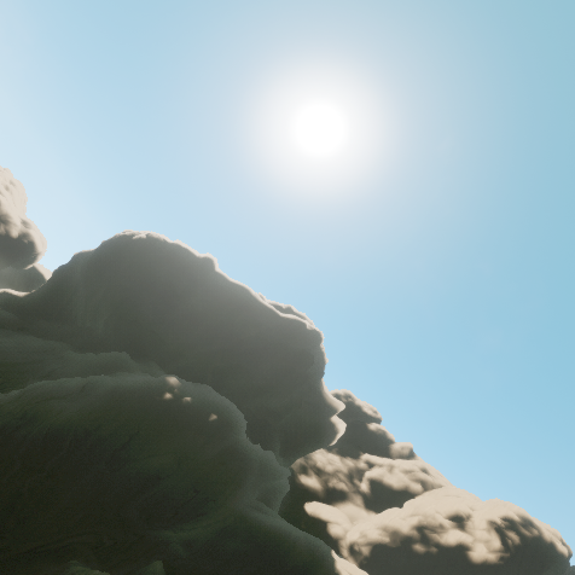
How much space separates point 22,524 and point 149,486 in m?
8.04

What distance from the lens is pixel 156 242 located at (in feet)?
189

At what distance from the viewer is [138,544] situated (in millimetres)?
29843

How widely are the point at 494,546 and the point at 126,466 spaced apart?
78.3 meters

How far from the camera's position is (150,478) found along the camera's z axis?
30.9m

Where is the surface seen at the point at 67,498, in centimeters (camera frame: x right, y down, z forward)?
(-1532, 1482, 2738)

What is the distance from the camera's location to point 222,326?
5319 cm

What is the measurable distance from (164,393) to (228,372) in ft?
58.9

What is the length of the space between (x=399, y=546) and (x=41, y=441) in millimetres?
76084

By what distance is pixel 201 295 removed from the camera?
56450 millimetres

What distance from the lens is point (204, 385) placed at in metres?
40.4

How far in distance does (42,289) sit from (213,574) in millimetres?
47851

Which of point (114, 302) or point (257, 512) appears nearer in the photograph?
point (257, 512)

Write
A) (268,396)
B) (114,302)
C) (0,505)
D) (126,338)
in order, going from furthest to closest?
1. (268,396)
2. (114,302)
3. (126,338)
4. (0,505)

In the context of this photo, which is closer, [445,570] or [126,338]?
[126,338]

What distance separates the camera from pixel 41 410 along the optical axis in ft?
96.6

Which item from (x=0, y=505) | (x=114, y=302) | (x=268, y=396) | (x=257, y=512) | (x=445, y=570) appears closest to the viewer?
(x=0, y=505)

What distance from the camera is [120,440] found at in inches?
1166

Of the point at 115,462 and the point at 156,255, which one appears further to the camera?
the point at 156,255

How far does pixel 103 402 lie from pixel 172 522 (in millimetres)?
10548

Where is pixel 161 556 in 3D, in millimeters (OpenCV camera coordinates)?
(-9407, 20219, 28687)

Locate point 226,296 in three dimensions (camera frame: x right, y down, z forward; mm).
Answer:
(-8604, 1530, 55913)

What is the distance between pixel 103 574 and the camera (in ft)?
76.0
